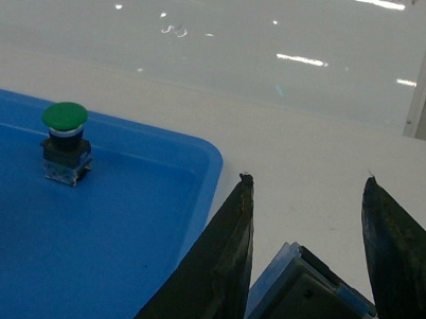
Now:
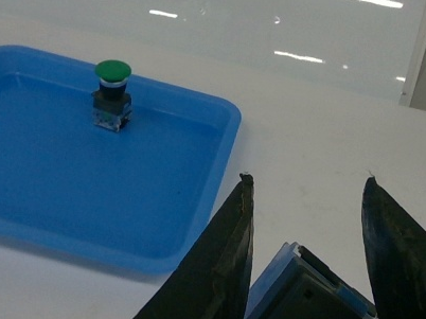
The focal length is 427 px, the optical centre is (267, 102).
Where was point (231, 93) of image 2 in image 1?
[213, 128]
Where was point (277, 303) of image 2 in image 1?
on the gripper
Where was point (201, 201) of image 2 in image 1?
hidden
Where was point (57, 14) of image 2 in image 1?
[18, 34]
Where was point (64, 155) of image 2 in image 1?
[4, 221]
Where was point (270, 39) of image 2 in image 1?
[259, 62]
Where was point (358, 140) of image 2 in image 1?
[359, 182]
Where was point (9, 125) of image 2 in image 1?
out of view
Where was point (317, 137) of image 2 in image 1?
[312, 180]
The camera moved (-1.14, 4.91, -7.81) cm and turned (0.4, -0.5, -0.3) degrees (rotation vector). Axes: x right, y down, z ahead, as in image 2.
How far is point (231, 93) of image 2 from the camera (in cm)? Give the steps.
Same point in image 1: (213, 128)
Lens distortion: small
Corrected for the turn = (213, 128) rotated by (-0.4, 0.5, 0.3) degrees = (217, 131)
Parallax in y = 131 - 93 = 38 px
Pixels from centre = 131 - 102 = 29 px
Depth = (focal length × move down - pixels from centre × move ahead) / parallax = (427 × 4.91 - 29 × (-7.81)) / 38 = (2096.57 - (-226.49)) / 38 = 2323.06 / 38 = 61.1 cm
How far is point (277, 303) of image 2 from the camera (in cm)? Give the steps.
Same point in image 1: it moves with the camera, so can't triangulate
Estimated depth ≈ 9.0 cm
